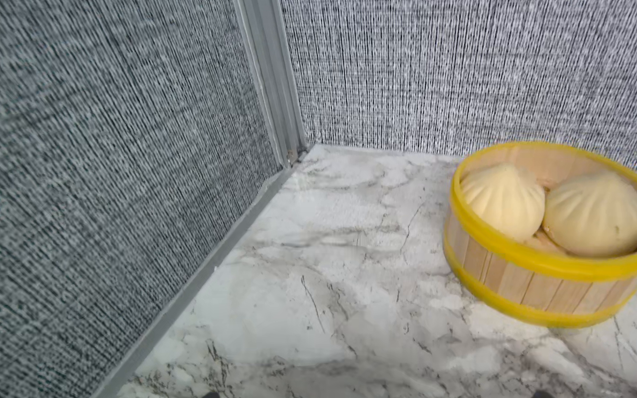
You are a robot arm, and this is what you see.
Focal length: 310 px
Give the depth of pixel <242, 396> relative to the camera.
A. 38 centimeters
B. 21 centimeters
B
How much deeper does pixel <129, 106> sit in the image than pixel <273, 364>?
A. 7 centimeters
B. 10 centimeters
B
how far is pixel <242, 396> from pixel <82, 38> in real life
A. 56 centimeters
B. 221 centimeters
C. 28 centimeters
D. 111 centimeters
C
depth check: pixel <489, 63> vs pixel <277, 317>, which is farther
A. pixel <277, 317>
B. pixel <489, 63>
B
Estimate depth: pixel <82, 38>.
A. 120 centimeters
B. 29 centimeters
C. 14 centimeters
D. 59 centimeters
B
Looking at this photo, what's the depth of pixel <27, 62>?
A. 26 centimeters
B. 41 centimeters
A
